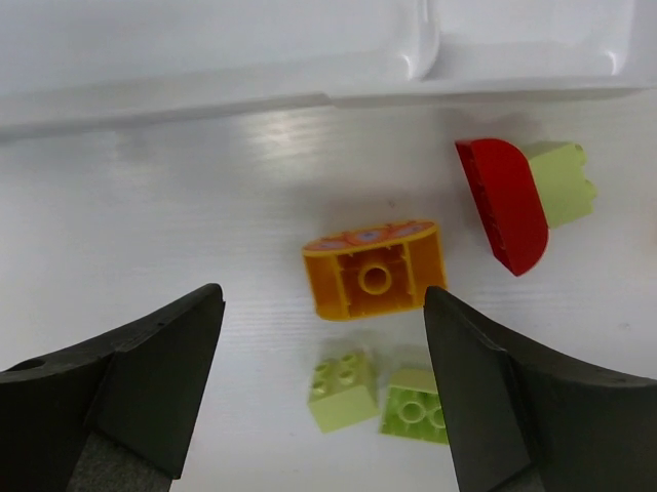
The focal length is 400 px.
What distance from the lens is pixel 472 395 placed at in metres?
0.096

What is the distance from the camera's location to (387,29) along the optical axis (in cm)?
18.0

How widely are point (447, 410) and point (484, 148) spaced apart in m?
0.104

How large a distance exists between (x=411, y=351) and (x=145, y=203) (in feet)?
0.535

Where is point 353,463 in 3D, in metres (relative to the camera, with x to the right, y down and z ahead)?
(0.010, 0.135, 0.244)

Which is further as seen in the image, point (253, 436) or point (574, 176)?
point (253, 436)

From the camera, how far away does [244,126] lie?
19.7cm

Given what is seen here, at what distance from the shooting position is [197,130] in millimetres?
198

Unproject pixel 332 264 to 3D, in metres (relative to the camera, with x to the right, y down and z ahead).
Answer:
(-0.002, 0.009, 0.169)

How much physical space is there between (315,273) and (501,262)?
0.100m

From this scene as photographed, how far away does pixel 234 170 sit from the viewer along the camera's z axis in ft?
0.665

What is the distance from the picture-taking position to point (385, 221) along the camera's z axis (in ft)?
0.673

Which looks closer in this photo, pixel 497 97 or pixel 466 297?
pixel 497 97

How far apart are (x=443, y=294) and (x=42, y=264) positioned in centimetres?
21.9

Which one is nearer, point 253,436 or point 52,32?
point 52,32

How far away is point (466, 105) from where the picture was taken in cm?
18.9

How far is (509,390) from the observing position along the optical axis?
0.247 ft

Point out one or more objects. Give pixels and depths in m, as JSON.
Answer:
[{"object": "counter", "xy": [155, 226], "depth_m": 0.212}, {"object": "orange brick", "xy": [375, 269], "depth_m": 0.174}, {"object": "curved red brick", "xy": [503, 204], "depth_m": 0.169}]
